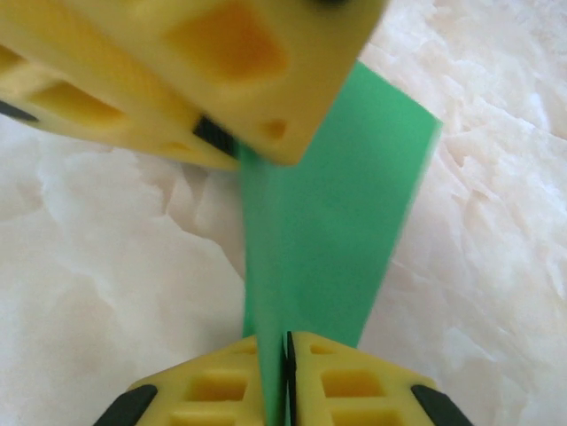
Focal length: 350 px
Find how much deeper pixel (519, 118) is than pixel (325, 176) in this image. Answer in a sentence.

With pixel (325, 176) set to zero depth, pixel (519, 118) sits at 0.051 m.

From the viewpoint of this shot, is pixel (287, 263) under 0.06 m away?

No

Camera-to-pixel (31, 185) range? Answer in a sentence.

The picture puts pixel (31, 185) at a depth of 0.100 m.

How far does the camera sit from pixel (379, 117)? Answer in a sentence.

The z-distance from the camera to pixel (379, 117) is 0.150 m.

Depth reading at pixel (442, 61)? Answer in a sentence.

In this image, the depth of pixel (442, 61) is roughly 0.178 m.

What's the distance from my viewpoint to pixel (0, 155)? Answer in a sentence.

In this image, the depth of pixel (0, 155) is roughly 0.101 m.

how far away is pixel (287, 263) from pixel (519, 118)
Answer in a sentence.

The segment joining pixel (519, 118) and pixel (287, 263) has a length of 0.155 m.

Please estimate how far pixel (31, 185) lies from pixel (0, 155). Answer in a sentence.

In the real scene, pixel (31, 185) and pixel (0, 155) are separated by 0.013 m, point to point.

